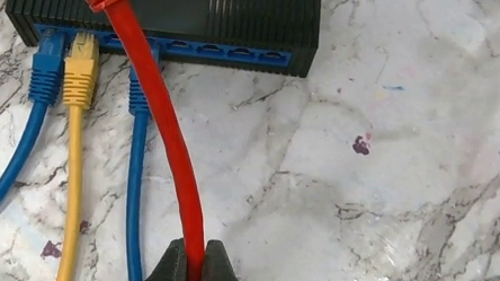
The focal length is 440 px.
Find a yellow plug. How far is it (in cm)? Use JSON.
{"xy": [81, 64], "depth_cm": 19.9}
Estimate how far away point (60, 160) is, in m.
0.21
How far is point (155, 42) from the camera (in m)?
0.20
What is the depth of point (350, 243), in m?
0.20
